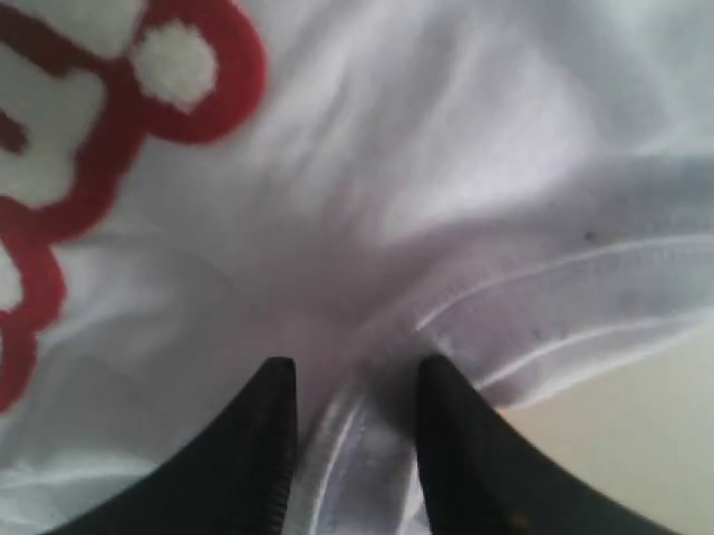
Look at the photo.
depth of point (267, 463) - 0.09 m
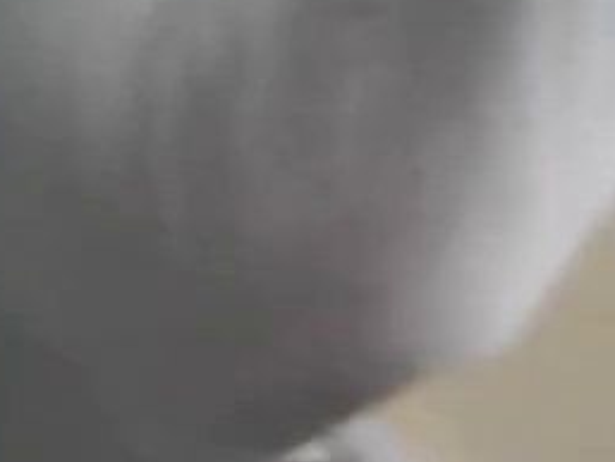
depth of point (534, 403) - 0.15 m
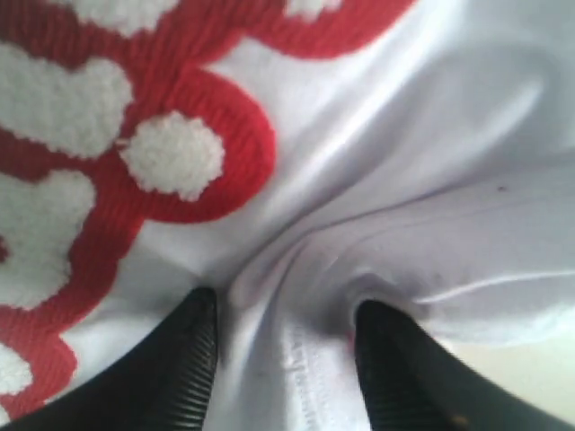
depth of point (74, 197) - 0.10 m
